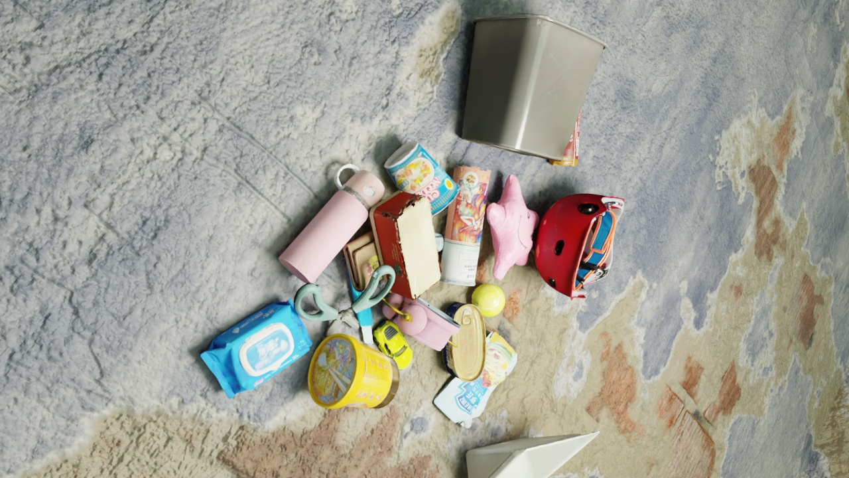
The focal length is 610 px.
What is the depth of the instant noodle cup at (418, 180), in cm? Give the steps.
Edges: (394, 151), (447, 207)
True size parallel to the image plane ≈ 13.0 cm
Apparent size = √((447 − 394)² + (207 − 151)²) = 77 px
Distance from the camera = focal length × true size ÷ apparent size = 610 × 13.0 ÷ 77 = 103.0 cm
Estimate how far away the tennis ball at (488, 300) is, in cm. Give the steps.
Edges: (470, 300), (505, 300)
True size parallel to the image plane ≈ 6.8 cm
Apparent size = 505 − 470 = 35 px
Distance from the camera = focal length × true size ÷ apparent size = 610 × 6.8 ÷ 35 = 118.5 cm
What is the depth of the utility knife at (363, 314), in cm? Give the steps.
Edges: (349, 272), (367, 344)
True size parallel to the image plane ≈ 12.6 cm
Apparent size = √((367 − 349)² + (344 − 272)²) = 74 px
Distance from the camera = focal length × true size ÷ apparent size = 610 × 12.6 ÷ 74 = 103.9 cm
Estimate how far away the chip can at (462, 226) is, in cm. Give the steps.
Edges: (473, 166), (456, 285)
True size parallel to the image plane ≈ 22.1 cm
Apparent size = √((473 − 456)² + (285 − 166)²) = 120 px
Distance from the camera = focal length × true size ÷ apparent size = 610 × 22.1 ÷ 120 = 112.3 cm
